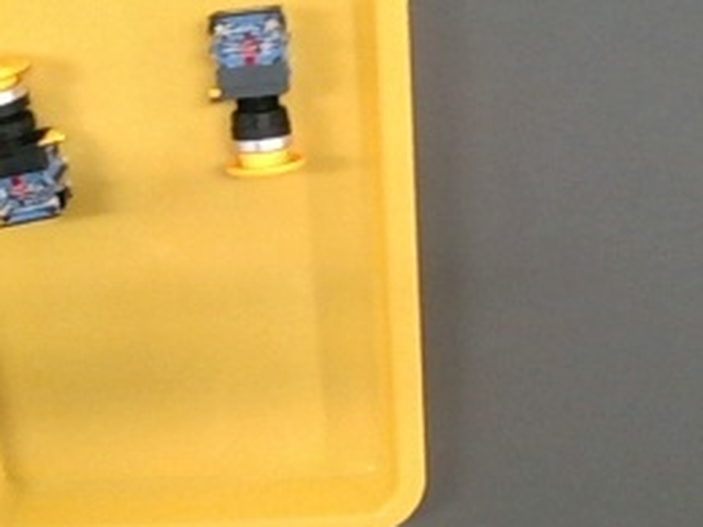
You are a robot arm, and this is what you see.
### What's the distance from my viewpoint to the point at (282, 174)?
Its depth is about 54.0cm.

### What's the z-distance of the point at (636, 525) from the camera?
About 61.9cm.

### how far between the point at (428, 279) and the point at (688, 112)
It comes to 15.8cm.

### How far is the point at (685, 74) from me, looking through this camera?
52.6cm, roughly.

